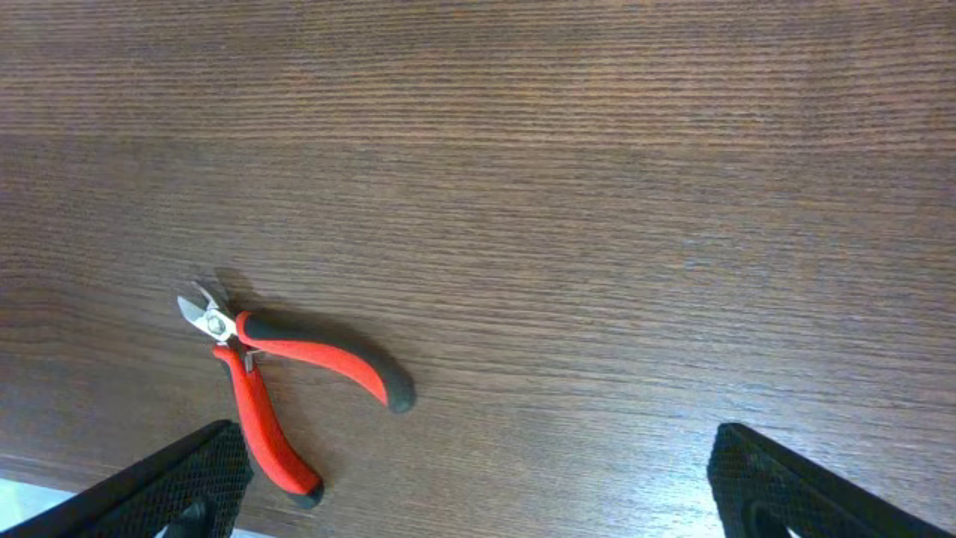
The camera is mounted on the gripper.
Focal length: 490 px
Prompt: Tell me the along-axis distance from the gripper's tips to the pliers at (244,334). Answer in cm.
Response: Estimated 10cm.

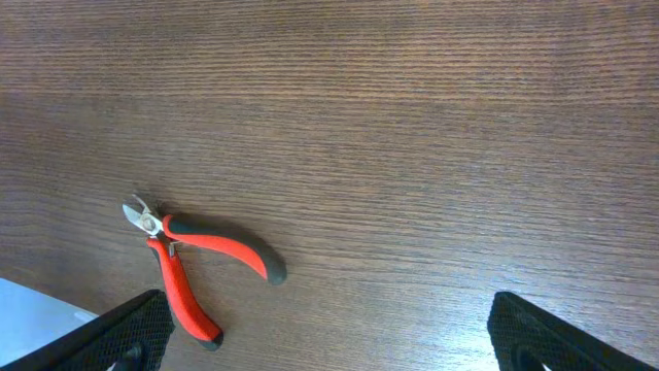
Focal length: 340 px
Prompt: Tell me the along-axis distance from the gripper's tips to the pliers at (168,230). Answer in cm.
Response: Estimated 10cm.

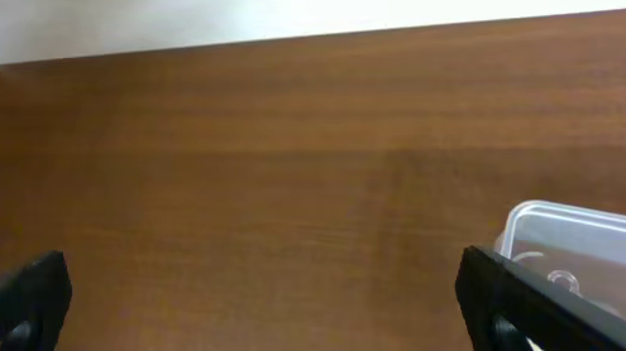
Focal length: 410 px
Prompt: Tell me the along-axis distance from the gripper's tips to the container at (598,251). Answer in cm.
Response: Estimated 18cm.

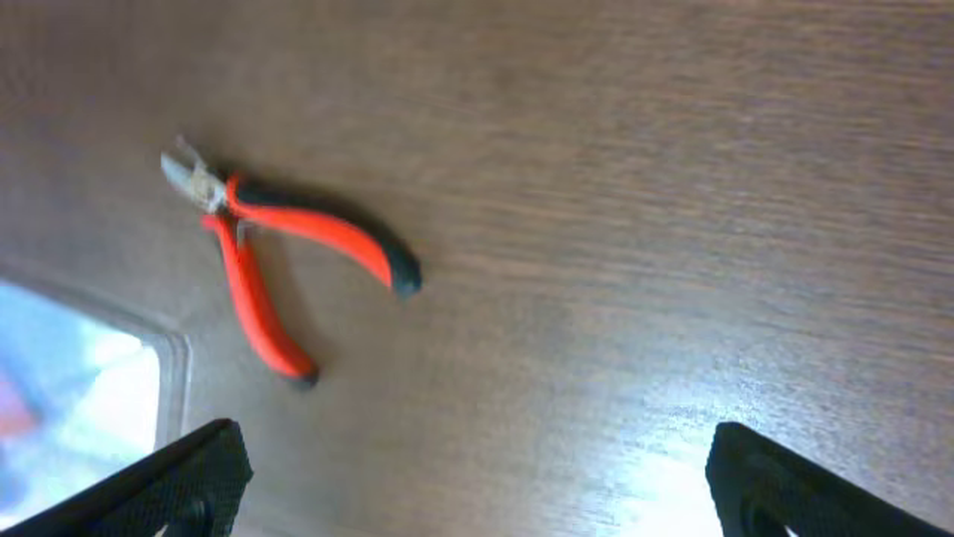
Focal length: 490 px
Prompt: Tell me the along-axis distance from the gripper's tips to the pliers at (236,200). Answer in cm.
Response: Estimated 10cm.

